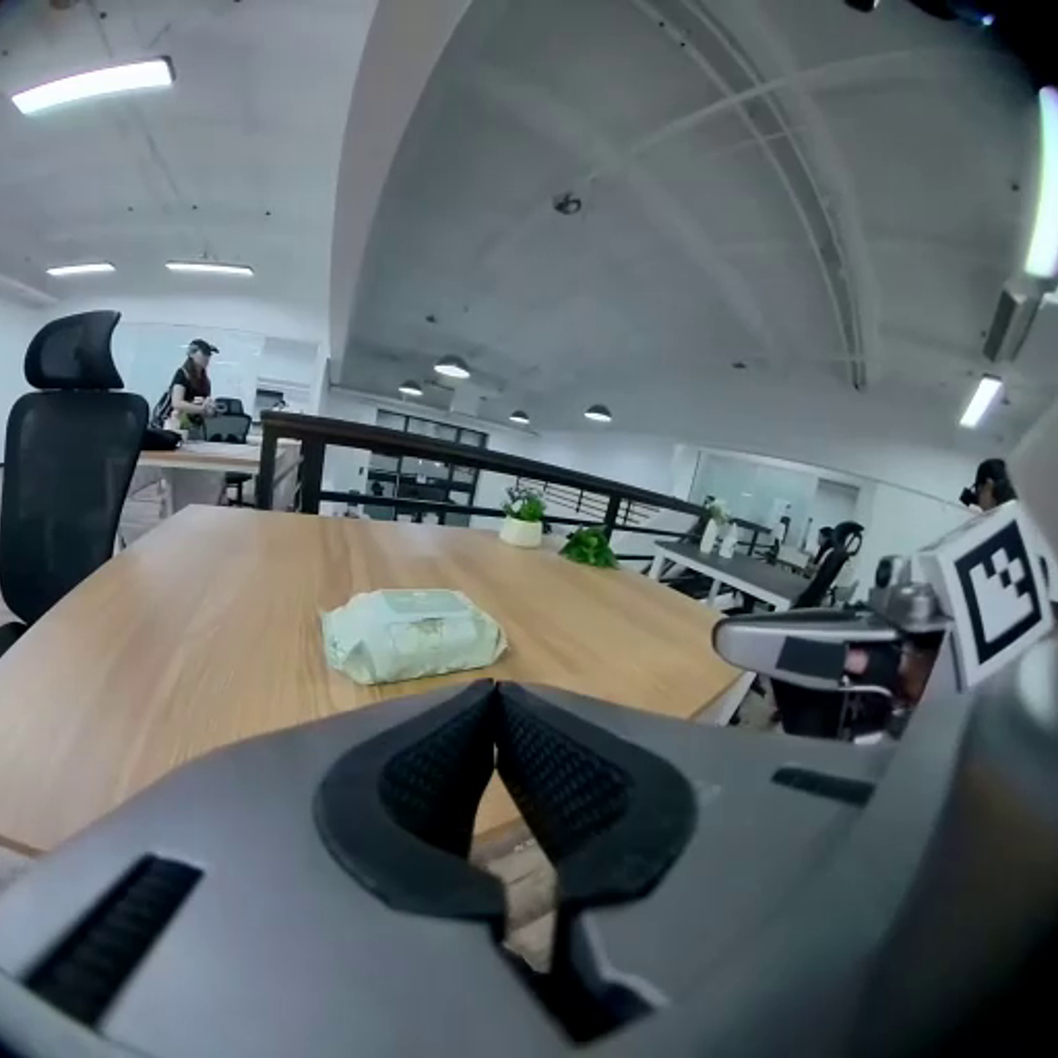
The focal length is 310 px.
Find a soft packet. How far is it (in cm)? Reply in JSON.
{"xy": [414, 633], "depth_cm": 27.8}
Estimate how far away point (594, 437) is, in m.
6.67
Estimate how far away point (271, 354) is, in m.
3.92
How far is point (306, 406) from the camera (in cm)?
451.5
